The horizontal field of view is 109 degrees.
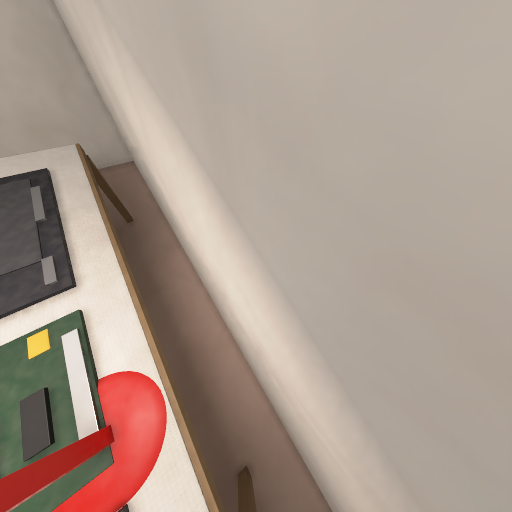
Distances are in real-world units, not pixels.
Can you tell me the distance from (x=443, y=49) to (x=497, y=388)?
0.113 metres

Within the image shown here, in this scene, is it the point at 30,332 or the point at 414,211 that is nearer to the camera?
the point at 414,211

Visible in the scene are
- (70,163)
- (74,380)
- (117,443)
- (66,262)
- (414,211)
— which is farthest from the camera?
(70,163)

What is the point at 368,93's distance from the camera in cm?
6.1

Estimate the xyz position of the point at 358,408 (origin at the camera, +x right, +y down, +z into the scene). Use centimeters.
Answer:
(9.8, 14.5, 17.1)

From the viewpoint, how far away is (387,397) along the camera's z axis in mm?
126

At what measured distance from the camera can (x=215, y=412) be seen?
3.798ft

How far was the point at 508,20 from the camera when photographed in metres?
0.037

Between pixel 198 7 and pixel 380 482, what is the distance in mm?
462

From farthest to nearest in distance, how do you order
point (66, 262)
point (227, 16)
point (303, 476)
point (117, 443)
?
1. point (303, 476)
2. point (66, 262)
3. point (117, 443)
4. point (227, 16)

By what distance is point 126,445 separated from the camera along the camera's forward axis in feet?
1.758

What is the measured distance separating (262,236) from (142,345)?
76.1 centimetres

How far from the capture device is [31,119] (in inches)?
64.78

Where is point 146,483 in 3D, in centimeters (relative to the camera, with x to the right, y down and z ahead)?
(-31.3, 65.0, 51.3)

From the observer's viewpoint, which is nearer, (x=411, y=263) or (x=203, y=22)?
(x=411, y=263)

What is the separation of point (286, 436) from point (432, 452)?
1.440 metres

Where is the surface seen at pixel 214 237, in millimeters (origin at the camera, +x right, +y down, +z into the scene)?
(-83, -37, 360)

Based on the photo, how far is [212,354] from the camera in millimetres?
1320

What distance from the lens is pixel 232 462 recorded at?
105.2 cm

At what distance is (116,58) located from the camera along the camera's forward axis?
372mm

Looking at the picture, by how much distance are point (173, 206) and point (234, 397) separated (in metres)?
1.259

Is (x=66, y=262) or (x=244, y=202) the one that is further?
(x=66, y=262)

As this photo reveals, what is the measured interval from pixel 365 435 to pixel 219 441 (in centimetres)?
134.9
